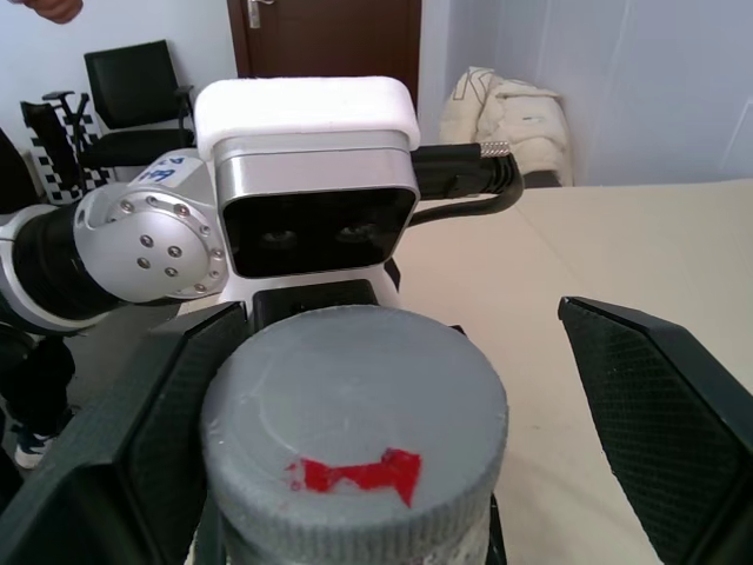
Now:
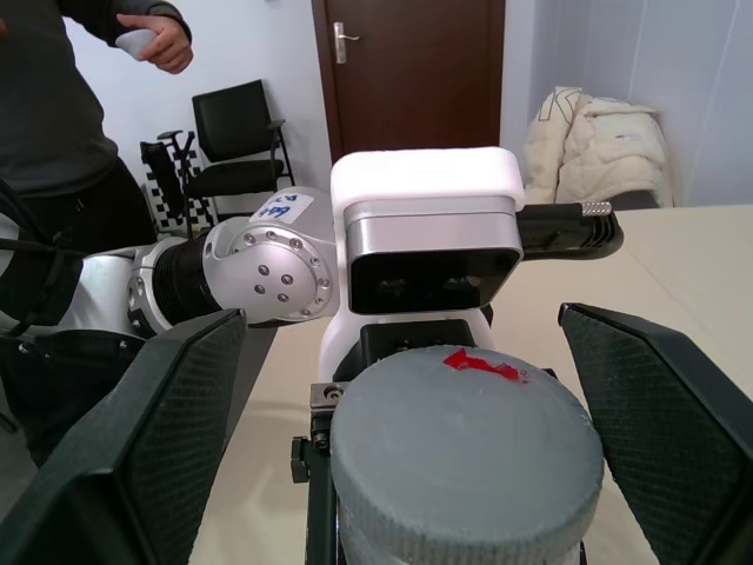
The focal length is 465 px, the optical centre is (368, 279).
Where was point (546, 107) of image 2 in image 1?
[460, 86]
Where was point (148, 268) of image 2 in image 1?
[7, 241]
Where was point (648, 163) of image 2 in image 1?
[552, 144]
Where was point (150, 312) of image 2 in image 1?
[10, 291]
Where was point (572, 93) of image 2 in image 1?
[485, 74]
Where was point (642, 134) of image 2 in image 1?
[547, 117]
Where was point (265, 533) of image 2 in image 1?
hidden
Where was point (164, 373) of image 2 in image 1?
on the gripper
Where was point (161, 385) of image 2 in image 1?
on the gripper
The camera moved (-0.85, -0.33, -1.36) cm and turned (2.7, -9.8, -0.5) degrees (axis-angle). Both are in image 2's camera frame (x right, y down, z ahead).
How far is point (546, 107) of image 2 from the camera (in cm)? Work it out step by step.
In image 1: (460, 86)
Lens distortion: small
Corrected for the turn = (460, 86) rotated by (-2.7, 9.8, 0.5) degrees = (545, 103)
Parallax in y = 103 - 107 = -4 px, too small to triangulate
Estimated depth ≈ 125.7 cm
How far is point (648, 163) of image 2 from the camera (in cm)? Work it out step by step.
In image 1: (552, 144)
Lens distortion: small
Corrected for the turn = (552, 144) rotated by (-2.7, 9.8, 0.5) degrees = (650, 159)
Parallax in y = 159 - 163 = -4 px, too small to triangulate
Estimated depth ≈ 101.1 cm
